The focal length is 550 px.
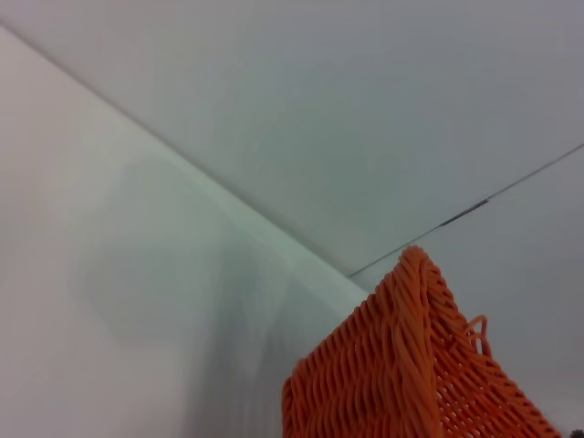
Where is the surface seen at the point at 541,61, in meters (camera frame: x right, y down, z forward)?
(0.167, -0.105, 0.366)

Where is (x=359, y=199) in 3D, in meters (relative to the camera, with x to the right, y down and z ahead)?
(0.061, -0.018, 0.456)

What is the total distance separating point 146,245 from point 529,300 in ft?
1.23

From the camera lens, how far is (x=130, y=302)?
321mm

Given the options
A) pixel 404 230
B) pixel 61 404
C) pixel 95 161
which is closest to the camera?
pixel 61 404

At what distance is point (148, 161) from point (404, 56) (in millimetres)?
193

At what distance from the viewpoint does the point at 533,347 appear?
591 millimetres

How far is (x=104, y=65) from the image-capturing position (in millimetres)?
379

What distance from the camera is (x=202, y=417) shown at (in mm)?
315

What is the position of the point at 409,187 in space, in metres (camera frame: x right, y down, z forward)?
(0.099, -0.027, 0.446)

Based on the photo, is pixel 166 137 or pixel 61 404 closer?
pixel 61 404

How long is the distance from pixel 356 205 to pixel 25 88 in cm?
25.7

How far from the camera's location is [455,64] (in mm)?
371

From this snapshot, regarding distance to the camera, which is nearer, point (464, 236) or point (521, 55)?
point (521, 55)

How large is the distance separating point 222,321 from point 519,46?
0.26 metres

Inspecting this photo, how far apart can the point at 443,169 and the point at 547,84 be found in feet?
0.30

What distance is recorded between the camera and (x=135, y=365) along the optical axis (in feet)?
0.98

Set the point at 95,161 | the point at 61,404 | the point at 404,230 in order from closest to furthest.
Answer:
the point at 61,404 → the point at 95,161 → the point at 404,230

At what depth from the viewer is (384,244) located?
0.49m

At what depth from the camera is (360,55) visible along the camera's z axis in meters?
0.37

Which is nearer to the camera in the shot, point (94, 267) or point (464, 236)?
point (94, 267)

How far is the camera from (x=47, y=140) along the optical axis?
0.34m

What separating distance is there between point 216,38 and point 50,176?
0.447 feet
